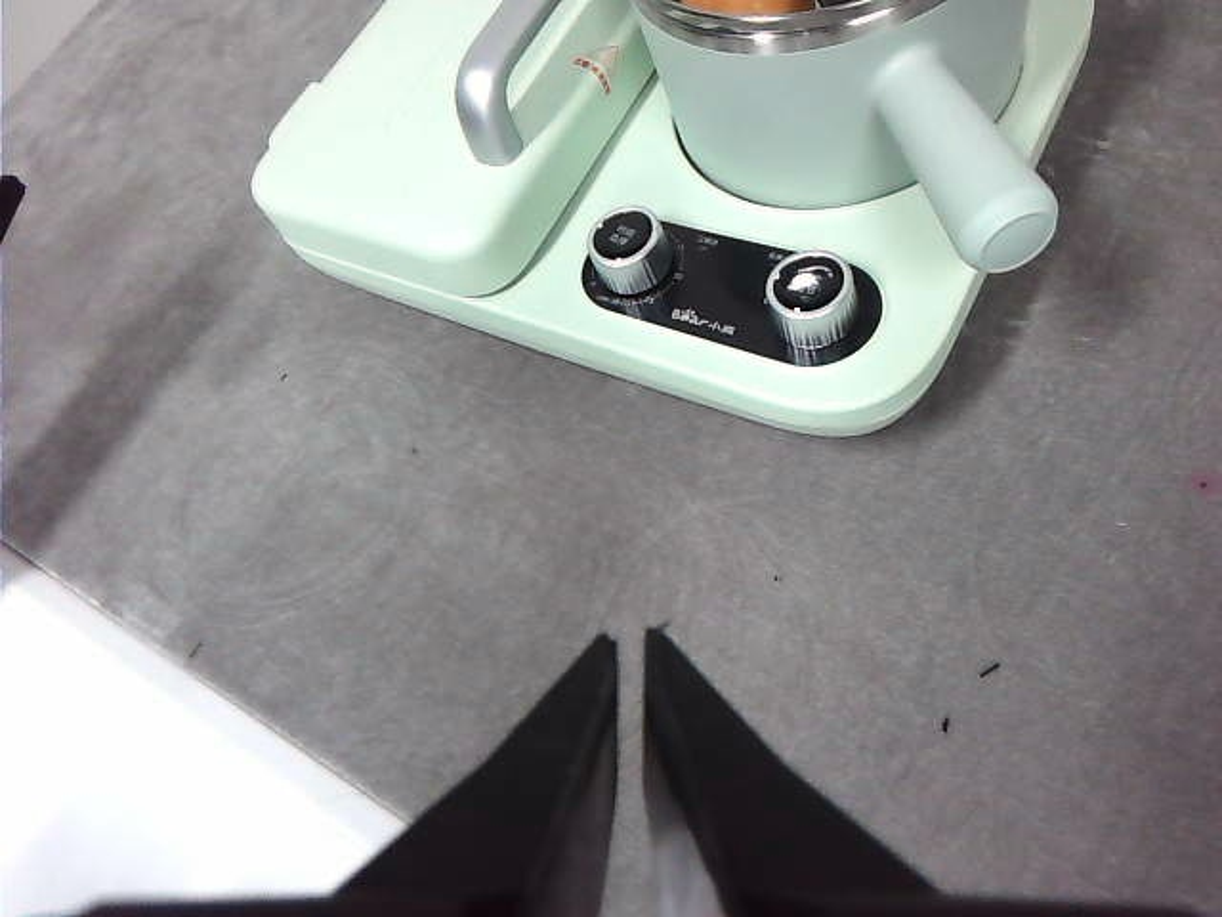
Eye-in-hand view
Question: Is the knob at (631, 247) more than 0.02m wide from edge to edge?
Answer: yes

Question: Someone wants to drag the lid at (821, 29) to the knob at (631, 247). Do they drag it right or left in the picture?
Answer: left

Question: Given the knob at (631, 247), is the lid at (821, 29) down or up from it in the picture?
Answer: up

